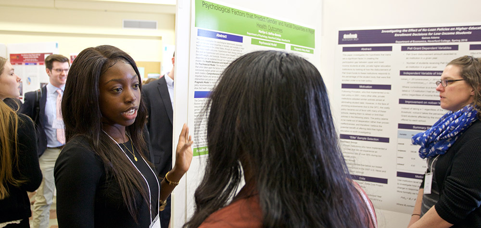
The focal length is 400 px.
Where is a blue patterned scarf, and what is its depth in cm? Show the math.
Location: (444, 132)
Endpoints: (419, 151), (475, 109)
Apparent span = √((475 − 419)² + (151 − 109)²) = 70 px
Actual span ≈ 27.1 cm
Distance = focal length × actual span ÷ apparent span = 400 × 27.1 ÷ 70 = 154.9 cm
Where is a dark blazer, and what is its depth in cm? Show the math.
Location: (159, 124)
Endpoints: (156, 80), (163, 176)
Apparent span = √((163 − 156)² + (176 − 80)²) = 96 px
Actual span ≈ 47.0 cm
Distance = focal length × actual span ÷ apparent span = 400 × 47.0 ÷ 96 = 195.8 cm
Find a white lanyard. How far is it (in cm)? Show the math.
Location: (141, 174)
Endpoints: (103, 130), (159, 205)
Apparent span = √((159 − 103)² + (205 − 130)²) = 94 px
Actual span ≈ 26.9 cm
Distance = focal length × actual span ÷ apparent span = 400 × 26.9 ÷ 94 = 114.5 cm
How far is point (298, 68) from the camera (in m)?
0.792
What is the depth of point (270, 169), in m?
0.765
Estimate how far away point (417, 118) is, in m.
1.886
